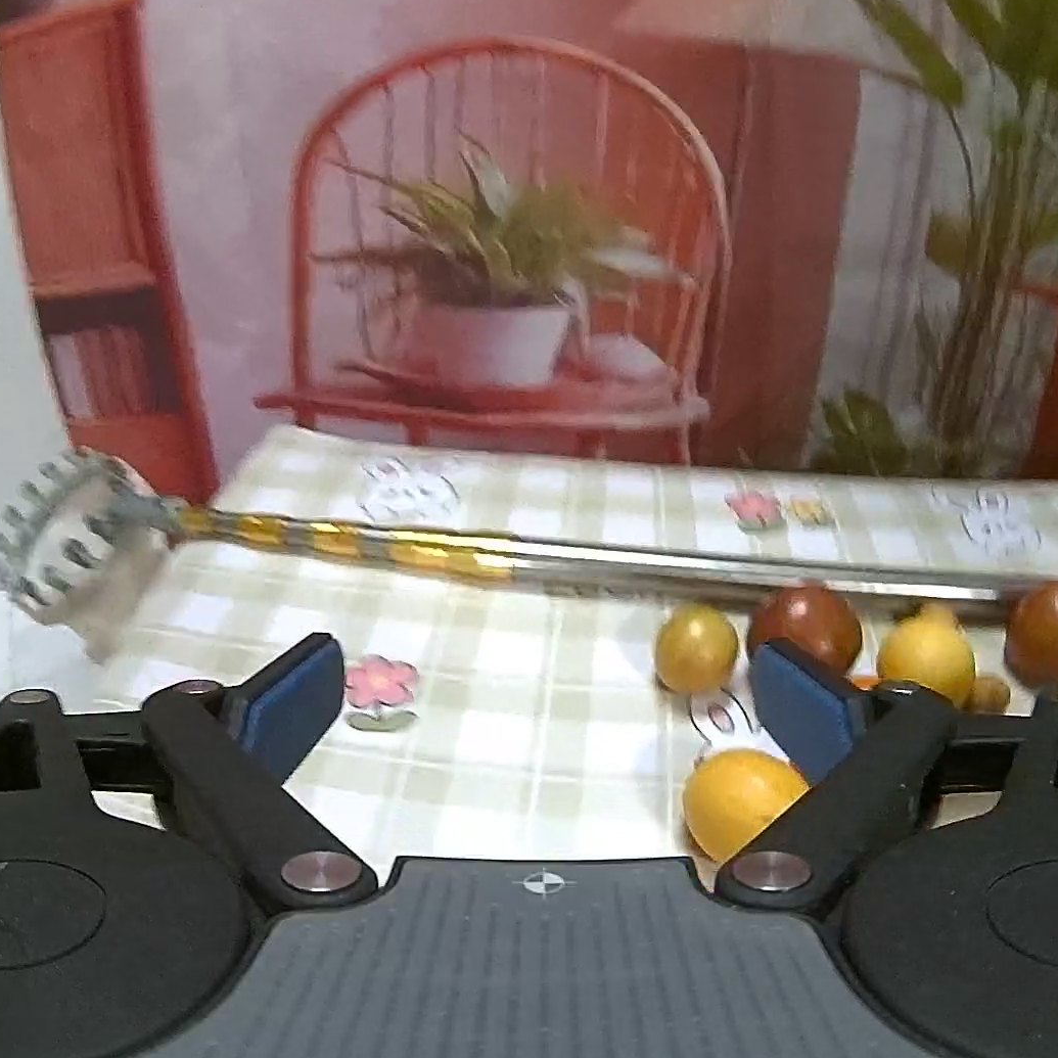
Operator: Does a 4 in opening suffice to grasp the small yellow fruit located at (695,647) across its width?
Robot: Yes
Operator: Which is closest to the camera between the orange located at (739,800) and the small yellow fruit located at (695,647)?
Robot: The orange is nearer.
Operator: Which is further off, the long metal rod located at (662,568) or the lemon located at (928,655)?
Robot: My answer is the long metal rod.
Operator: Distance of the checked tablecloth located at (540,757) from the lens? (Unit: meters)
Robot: Approximately 0.349 m.
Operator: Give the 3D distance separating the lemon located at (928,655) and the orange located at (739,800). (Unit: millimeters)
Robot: ~138 mm
